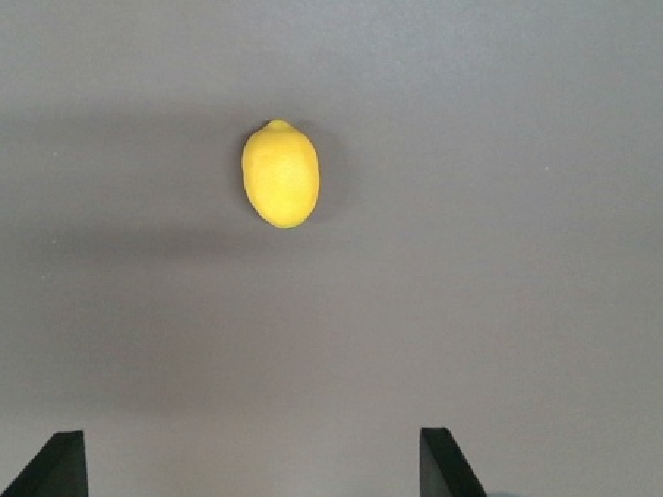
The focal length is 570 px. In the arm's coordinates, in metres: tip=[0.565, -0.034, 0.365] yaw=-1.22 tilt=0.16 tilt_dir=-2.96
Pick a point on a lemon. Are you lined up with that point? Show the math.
Lemon: at (278, 158)
Where the gripper would land: (282, 204)
Gap right in the picture ≈ -0.003 m
Gap up in the picture ≈ 0.036 m
Picture right, in the arm's axes = (cos(yaw), sin(yaw)) = (cos(-1.22), sin(-1.22)) = (0.344, -0.939)
Picture up, in the arm's axes = (-sin(yaw), cos(yaw)) = (0.939, 0.344)
Move = gap right × picture right + gap up × picture up = -0.003 × (0.344, -0.939) + 0.036 × (0.939, 0.344) = (0.033, 0.015) m
Goal = tip + move = (0.565, -0.034) + (0.033, 0.015) = (0.598, -0.019) m
Distance to move = √(0.033² + 0.015²) = 0.036 m
Lined up (within 0.02 m)? 0.036 ≥ 0.02, so no
